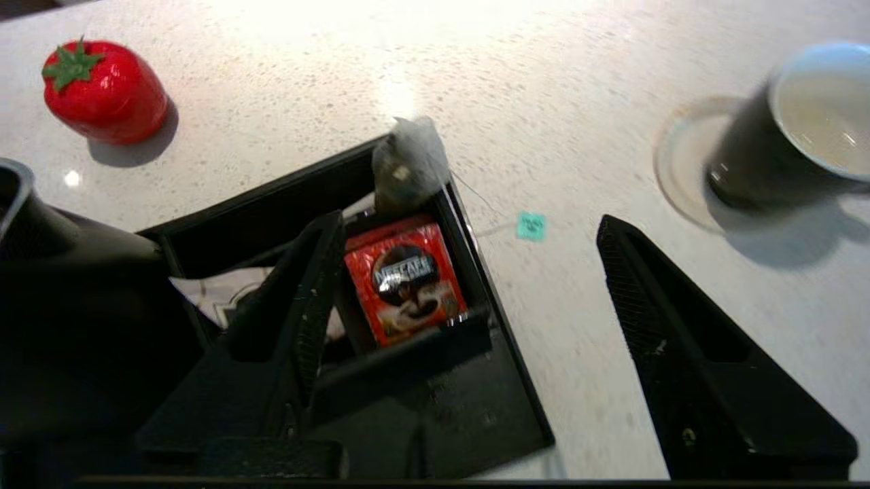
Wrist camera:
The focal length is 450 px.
- the tea bag grasp width (centimetres): 4.2
- more distant: the tea bag or the red packet: red packet
- direct distance the tea bag–the red packet (centimetres): 8.3
- camera depth of the black cup (centimetres): 27.0
